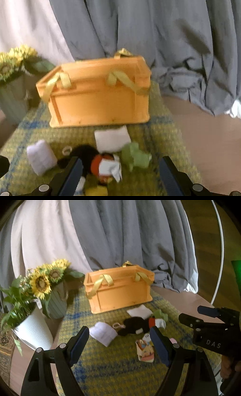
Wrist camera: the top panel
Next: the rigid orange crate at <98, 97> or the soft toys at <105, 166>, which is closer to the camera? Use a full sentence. Comparing the rigid orange crate at <98, 97> and the soft toys at <105, 166>, the smaller distance from the camera belongs to the soft toys.
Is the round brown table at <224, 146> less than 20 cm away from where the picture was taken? no
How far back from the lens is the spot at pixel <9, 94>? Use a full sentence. In this image, the depth of the spot at pixel <9, 94> is roughly 36.5 cm.
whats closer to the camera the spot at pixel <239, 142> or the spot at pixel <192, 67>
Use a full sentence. Comparing the spot at pixel <239, 142> with the spot at pixel <192, 67>, the nearer to the camera is the spot at pixel <239, 142>.
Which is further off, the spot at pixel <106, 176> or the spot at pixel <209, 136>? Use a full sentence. Comparing the spot at pixel <106, 176> with the spot at pixel <209, 136>, the object at greater depth is the spot at pixel <209, 136>.
